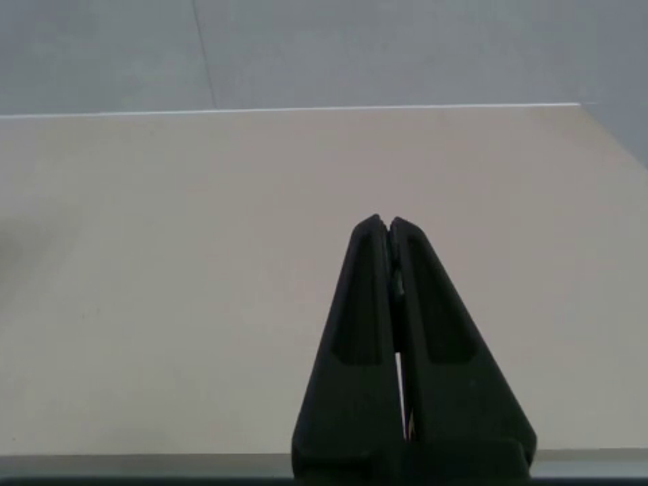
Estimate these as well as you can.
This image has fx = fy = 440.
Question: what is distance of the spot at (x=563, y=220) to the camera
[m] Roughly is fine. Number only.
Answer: 0.43

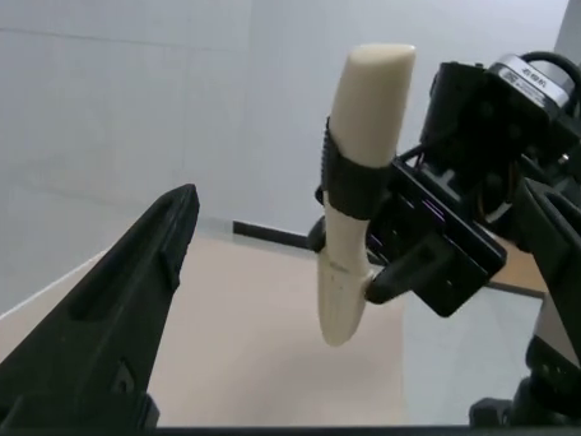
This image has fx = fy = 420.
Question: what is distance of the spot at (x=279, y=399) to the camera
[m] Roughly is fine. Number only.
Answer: 0.50

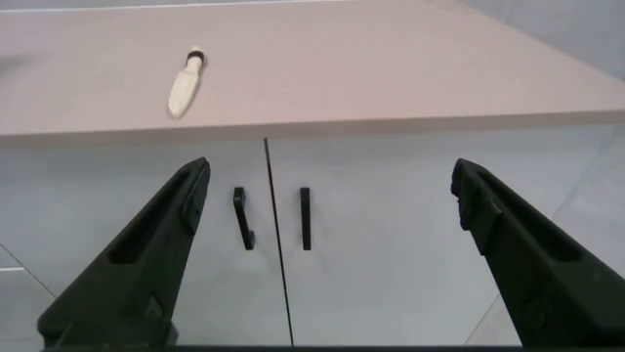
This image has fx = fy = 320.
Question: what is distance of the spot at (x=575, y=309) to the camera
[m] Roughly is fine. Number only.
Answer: 0.06

